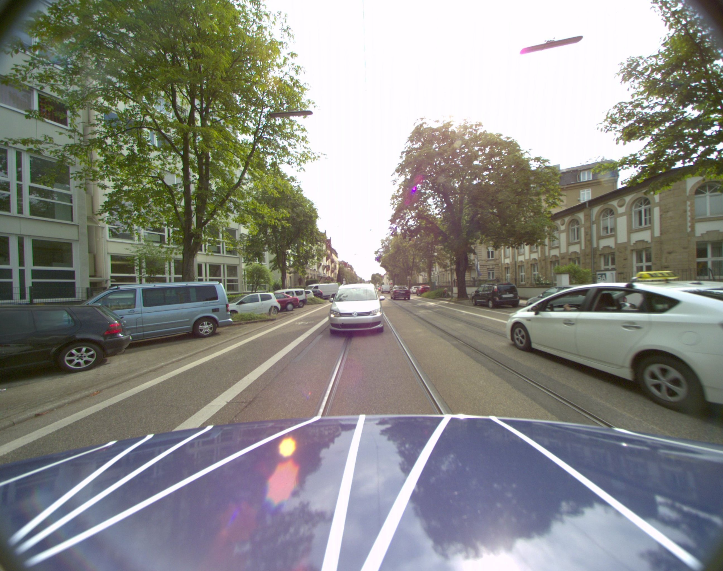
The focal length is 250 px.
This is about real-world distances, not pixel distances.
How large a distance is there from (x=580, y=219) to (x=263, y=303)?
2696 centimetres

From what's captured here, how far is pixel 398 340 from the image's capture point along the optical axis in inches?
303

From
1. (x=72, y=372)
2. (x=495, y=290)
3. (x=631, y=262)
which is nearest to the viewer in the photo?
(x=72, y=372)

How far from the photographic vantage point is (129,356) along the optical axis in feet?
23.7

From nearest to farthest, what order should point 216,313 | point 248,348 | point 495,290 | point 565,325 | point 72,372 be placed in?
point 565,325 < point 72,372 < point 248,348 < point 216,313 < point 495,290

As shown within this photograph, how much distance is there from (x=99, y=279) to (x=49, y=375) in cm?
1327

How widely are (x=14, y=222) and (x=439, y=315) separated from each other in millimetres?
19518

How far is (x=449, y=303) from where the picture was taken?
73.4 ft

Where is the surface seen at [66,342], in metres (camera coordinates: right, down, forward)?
(-6.07, 1.11, 5.20)

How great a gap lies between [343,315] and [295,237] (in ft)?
53.1

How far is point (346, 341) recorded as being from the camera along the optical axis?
25.9 ft

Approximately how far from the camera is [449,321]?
11.4m

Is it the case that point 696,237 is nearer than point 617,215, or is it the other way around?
point 696,237

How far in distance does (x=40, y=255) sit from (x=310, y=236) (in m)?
16.3

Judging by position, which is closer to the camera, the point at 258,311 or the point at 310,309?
the point at 258,311

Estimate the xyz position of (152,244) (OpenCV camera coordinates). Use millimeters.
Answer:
(-15433, -3185, 18634)

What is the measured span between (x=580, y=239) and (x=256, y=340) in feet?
91.5

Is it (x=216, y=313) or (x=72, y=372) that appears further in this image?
(x=216, y=313)

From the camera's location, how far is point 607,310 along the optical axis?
12.4 ft

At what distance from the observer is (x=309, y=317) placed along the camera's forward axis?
15.2 m

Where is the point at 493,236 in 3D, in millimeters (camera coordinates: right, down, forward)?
(9304, -3736, 18170)

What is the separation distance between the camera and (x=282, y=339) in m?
8.50

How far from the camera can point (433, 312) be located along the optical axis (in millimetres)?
15322
